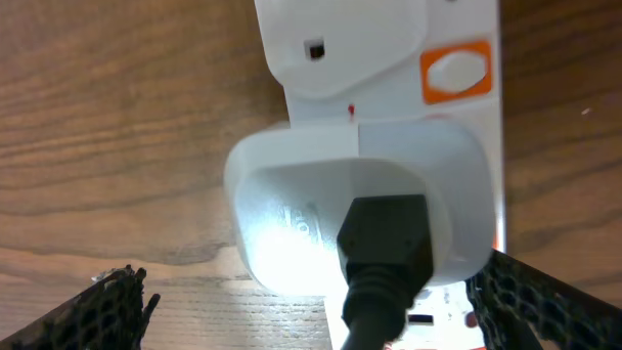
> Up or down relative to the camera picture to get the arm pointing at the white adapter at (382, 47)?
up
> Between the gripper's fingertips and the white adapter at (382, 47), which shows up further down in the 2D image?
the gripper's fingertips
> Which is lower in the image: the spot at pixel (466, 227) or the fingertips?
the fingertips
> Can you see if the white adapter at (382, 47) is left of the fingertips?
no
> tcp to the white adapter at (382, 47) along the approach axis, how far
2.9 cm
